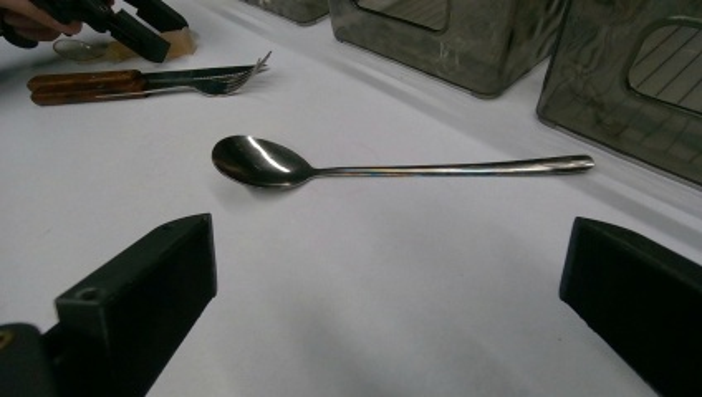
> Give me the range from the camera to the spot at pixel (346, 296). Roughly is fine. Spell it out.
one hundred forty-two millimetres
> What's the distance to the spot at pixel (73, 80) from the camera position? Roughly is fine. Spell it out.
two hundred seventy-seven millimetres
> The spot at pixel (303, 298) — depth? Roughly is fine. Spell it out.
one hundred forty-four millimetres
> Which is nearest the camera out of the spot at pixel (93, 202) and the spot at pixel (691, 252)?
the spot at pixel (691, 252)
> the spot at pixel (272, 363) or the spot at pixel (524, 37) nearer to camera
the spot at pixel (272, 363)
